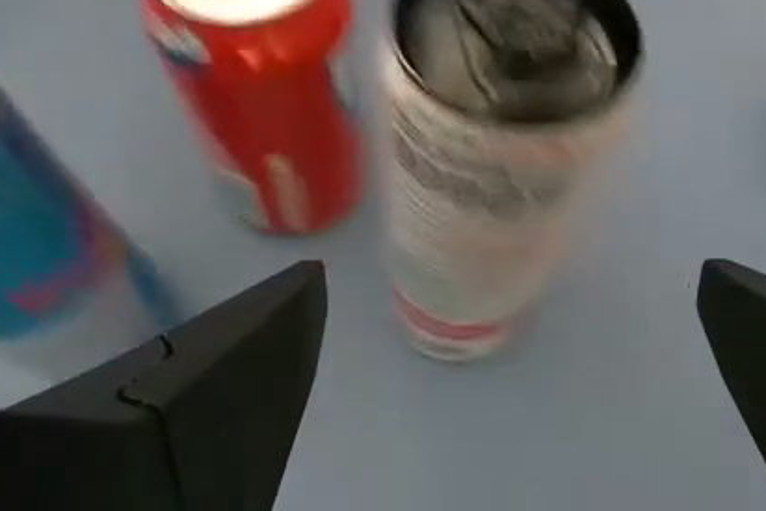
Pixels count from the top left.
From the camera's view, which side of the white can seen at column 486, row 175 should I push, right or left, to slide it toward the red can seen at column 248, row 0? Right
If this photo were rotated 90 degrees clockwise, would the red can seen at column 248, row 0 be above or below the white can seen at column 486, row 175? Above
